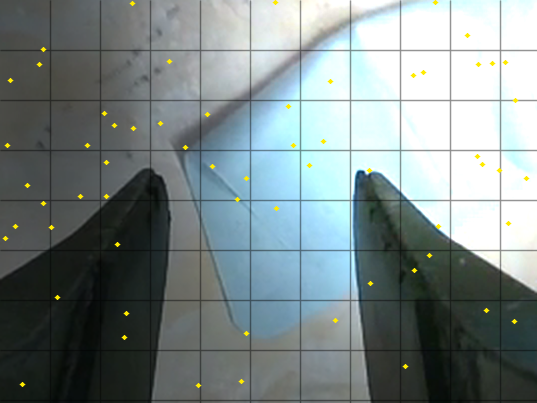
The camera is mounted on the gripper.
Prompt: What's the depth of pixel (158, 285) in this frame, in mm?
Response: 141 millimeters

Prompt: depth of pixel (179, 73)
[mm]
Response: 187 millimeters

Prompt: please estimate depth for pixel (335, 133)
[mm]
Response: 215 millimeters

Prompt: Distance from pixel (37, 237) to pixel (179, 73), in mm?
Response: 51 millimeters

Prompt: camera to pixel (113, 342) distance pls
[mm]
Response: 99 millimeters

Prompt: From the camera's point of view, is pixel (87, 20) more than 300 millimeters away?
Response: no

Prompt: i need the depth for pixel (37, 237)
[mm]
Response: 182 millimeters

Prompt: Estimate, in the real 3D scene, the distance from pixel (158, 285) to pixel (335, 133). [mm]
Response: 89 millimeters

